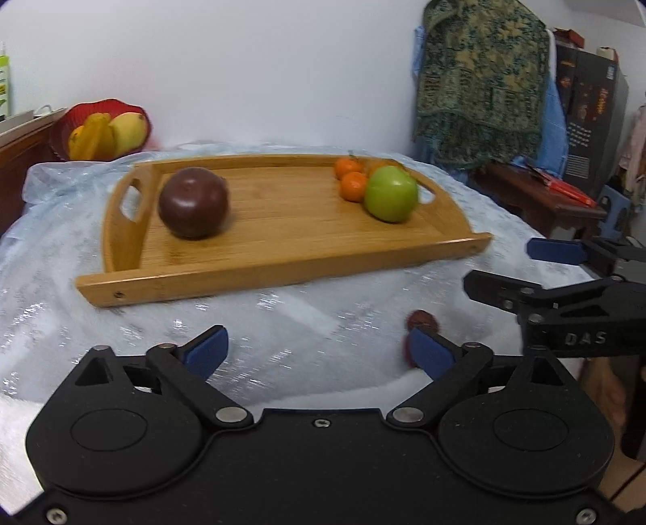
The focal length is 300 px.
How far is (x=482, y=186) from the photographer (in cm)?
76.0

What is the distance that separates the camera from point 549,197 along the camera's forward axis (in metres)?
0.576

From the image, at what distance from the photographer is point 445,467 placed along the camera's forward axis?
4.2 centimetres

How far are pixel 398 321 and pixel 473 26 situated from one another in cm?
86.4

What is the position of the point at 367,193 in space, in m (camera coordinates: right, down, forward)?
(0.049, -0.064, 0.311)

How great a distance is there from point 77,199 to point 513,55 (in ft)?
3.817

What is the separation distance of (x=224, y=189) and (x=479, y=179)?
0.757 meters

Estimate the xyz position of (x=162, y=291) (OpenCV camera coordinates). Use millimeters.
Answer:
(-108, 25, 184)

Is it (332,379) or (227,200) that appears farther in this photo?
(227,200)

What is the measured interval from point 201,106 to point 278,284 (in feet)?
1.944

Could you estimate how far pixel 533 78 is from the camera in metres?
0.730

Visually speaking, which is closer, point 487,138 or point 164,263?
point 164,263

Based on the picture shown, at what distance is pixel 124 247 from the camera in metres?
0.200

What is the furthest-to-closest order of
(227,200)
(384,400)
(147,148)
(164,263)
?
(147,148)
(227,200)
(164,263)
(384,400)

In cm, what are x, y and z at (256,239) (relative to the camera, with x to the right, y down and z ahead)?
(-5.6, -1.3, 25.9)

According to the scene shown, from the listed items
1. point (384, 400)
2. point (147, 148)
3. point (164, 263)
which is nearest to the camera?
point (384, 400)

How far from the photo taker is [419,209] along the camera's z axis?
1.160ft

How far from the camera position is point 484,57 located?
2.151ft

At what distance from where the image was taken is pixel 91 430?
42mm

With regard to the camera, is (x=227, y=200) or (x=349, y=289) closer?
(x=349, y=289)

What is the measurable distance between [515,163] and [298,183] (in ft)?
2.701

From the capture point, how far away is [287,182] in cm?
37.7

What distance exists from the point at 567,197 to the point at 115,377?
3.140 feet
